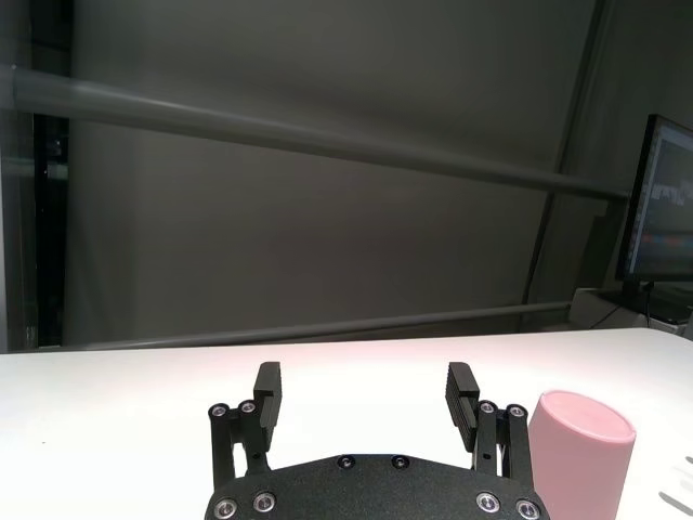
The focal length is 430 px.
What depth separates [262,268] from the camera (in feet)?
3.021

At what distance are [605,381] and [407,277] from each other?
67.7 centimetres

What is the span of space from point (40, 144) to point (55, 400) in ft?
1.828

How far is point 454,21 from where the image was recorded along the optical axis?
3.305 feet

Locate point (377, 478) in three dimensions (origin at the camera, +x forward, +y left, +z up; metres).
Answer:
(0.101, -0.008, -0.052)

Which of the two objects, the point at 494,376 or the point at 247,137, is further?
the point at 247,137

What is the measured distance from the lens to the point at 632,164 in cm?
157.7

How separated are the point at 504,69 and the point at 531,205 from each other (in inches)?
16.88

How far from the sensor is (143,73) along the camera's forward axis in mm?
718

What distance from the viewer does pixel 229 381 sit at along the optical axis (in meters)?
0.373

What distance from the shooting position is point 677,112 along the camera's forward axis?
1.630 meters

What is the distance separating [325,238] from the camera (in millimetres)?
982

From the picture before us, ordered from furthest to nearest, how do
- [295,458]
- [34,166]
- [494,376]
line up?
[34,166], [494,376], [295,458]

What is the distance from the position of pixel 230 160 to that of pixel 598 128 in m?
1.248

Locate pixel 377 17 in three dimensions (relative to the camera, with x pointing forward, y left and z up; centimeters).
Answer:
(90.6, -7.4, 51.9)

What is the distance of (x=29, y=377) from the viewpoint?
333 mm

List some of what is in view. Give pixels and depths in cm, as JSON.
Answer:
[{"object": "cup", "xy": [583, 449], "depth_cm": 22.3}]

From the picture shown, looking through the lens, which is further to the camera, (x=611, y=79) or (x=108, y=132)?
(x=611, y=79)
